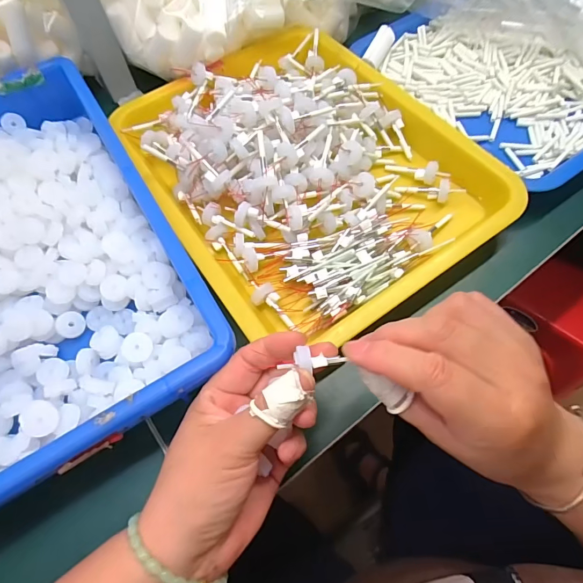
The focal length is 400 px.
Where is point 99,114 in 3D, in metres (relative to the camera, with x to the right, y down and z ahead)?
(-0.171, -0.157, 0.355)

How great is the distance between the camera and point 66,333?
1.037ft

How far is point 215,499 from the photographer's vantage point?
204 millimetres

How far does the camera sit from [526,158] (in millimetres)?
382

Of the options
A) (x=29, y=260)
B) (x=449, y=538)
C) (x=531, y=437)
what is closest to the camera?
(x=531, y=437)

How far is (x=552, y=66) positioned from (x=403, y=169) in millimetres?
213

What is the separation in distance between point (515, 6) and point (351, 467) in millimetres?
801

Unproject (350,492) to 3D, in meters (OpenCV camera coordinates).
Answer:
(0.125, 0.428, 0.851)

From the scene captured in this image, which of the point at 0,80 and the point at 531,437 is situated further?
the point at 0,80

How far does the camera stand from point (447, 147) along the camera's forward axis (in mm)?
372

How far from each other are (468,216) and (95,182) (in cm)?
32.6

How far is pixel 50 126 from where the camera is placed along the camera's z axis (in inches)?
16.03

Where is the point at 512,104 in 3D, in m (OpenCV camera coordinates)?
(0.228, -0.192, 0.411)

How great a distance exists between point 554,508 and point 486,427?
10.8 cm

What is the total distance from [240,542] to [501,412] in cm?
15.7

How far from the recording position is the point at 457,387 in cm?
18.4

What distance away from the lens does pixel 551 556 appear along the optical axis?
16.28 inches

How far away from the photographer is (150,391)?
240 millimetres

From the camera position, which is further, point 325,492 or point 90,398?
point 325,492

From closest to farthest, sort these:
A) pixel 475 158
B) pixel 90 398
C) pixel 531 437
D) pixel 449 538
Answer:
1. pixel 531 437
2. pixel 90 398
3. pixel 475 158
4. pixel 449 538

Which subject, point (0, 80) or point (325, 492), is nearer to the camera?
point (0, 80)

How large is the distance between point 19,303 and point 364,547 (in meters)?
0.500

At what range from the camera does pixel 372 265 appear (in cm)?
31.9
